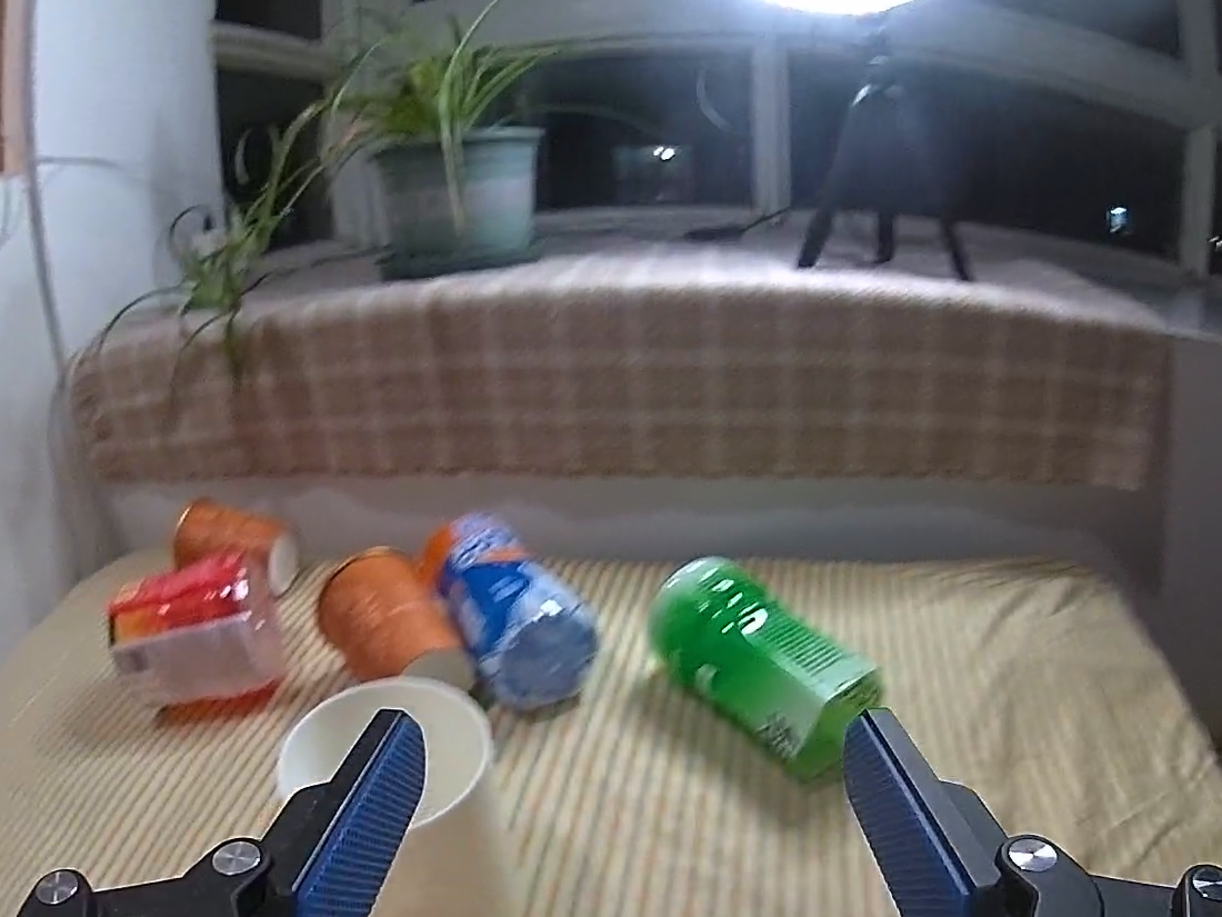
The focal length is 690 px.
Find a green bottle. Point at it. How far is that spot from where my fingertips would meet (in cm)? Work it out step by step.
Where the fingertips would meet: at (642, 725), depth ≈ 12.9 cm
Green bottle: at (792, 688), depth ≈ 28.5 cm
Forward = object depth − fingertip depth = 28.5 − 12.9 = 15.6 cm
Right of the fingertips ≈ 6.6 cm
Down from the fingertips ≈ 2.9 cm
Total distance = √(forward² + right² + down²) = √(15.6² + 6.6² + 2.9²) = 17.2 cm
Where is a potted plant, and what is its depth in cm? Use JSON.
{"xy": [422, 156], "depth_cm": 45.2}
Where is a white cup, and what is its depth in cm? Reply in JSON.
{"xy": [447, 898], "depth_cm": 20.2}
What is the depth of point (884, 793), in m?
0.094
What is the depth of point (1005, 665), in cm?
34.3
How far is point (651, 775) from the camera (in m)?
0.310
